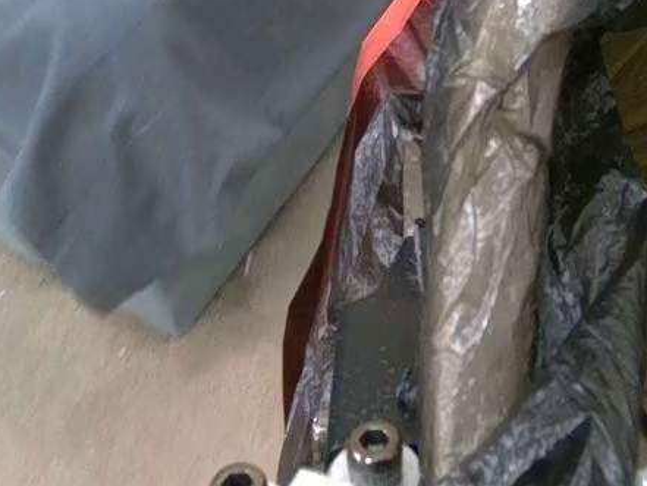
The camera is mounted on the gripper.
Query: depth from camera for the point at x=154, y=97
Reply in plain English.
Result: From the lens, the point at x=154, y=97 is about 0.521 m away.
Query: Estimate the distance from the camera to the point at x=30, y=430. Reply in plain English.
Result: The point at x=30, y=430 appears at a camera distance of 0.624 m.
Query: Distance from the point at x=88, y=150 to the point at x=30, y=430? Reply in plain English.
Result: The point at x=30, y=430 and the point at x=88, y=150 sit about 0.217 m from each other.
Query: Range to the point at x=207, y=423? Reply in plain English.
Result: Looking through the camera, the point at x=207, y=423 is about 0.591 m away.
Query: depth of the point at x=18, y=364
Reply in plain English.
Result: The point at x=18, y=364 has a depth from the camera of 0.672 m.
